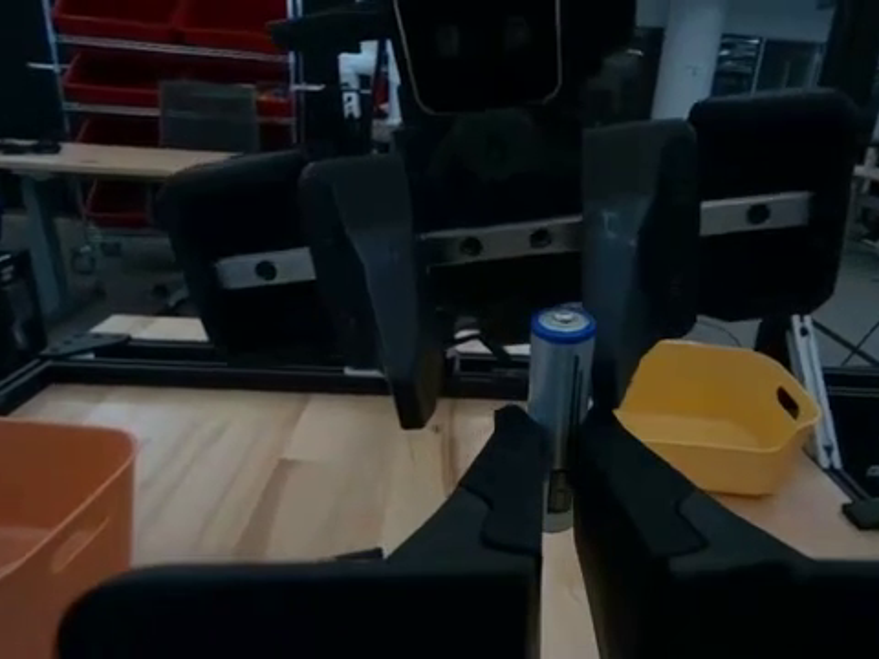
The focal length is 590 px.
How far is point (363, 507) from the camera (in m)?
0.435
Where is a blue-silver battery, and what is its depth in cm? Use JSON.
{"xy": [561, 326], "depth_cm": 9.4}
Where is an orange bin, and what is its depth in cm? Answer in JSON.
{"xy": [21, 484], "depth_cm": 37.1}
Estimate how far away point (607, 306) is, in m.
0.111
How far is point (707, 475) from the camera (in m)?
0.466
